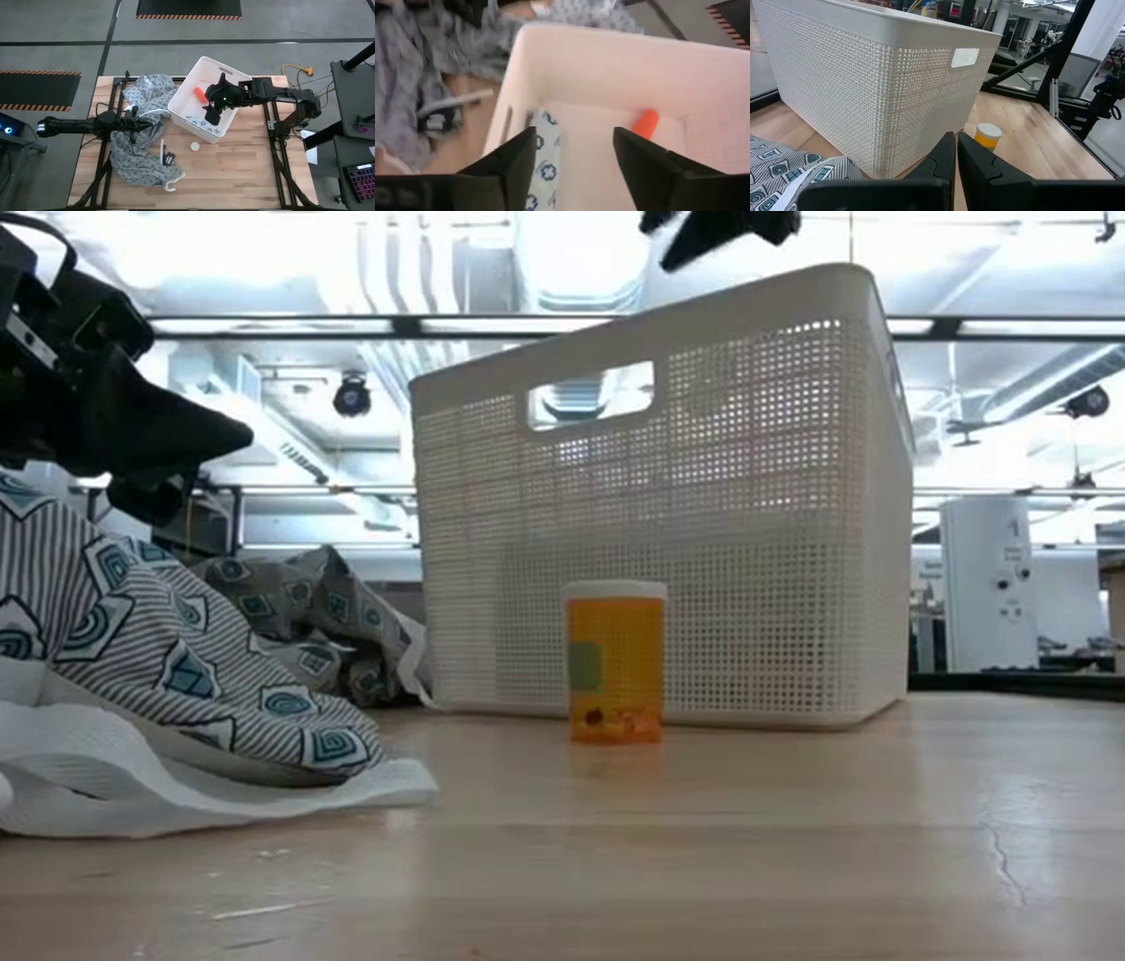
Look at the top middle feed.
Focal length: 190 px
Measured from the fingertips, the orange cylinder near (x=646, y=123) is 336 mm away.
